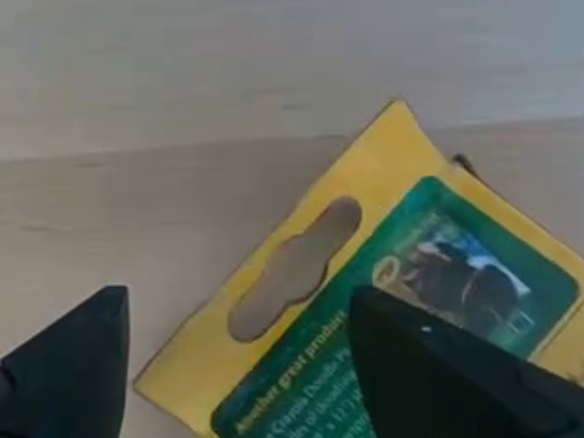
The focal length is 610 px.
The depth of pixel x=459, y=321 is 111 millimeters.
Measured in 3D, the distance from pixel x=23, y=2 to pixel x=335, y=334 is 112 millimeters.
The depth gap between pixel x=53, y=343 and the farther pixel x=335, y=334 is 35 millimeters.
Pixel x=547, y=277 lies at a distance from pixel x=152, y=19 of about 100 millimeters.
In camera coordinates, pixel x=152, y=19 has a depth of 142 millimeters.
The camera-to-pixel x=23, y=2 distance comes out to 145 millimeters.
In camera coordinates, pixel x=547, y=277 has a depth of 113 millimeters.
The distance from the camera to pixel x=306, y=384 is 110 millimeters.
